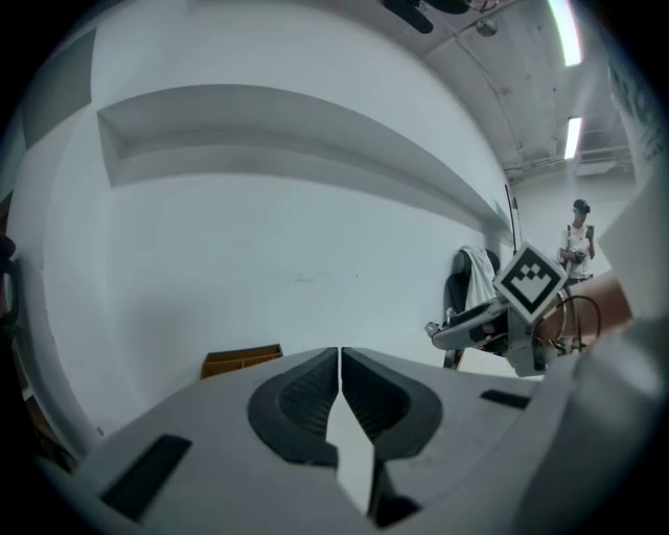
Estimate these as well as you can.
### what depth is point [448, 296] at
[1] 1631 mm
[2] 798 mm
[2] 798 mm

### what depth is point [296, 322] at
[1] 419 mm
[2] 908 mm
[1] 419 mm

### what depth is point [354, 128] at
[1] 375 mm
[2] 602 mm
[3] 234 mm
[1] 375 mm

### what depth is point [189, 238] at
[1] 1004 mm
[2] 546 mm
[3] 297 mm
[3] 297 mm

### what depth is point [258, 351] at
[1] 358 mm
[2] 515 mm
[1] 358 mm

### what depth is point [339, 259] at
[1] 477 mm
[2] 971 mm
[1] 477 mm

